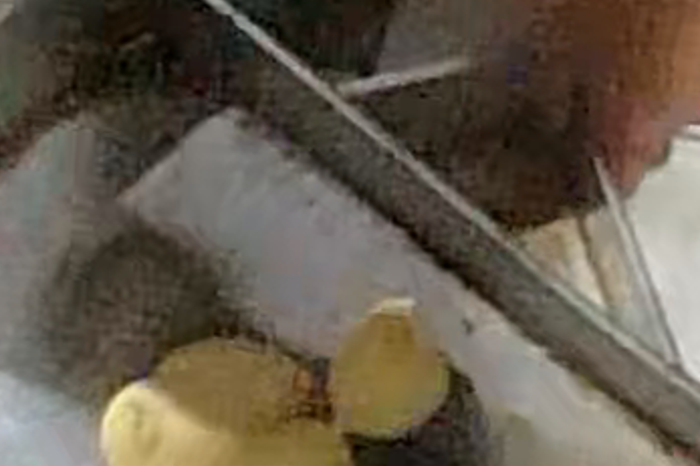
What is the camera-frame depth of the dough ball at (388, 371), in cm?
56.1
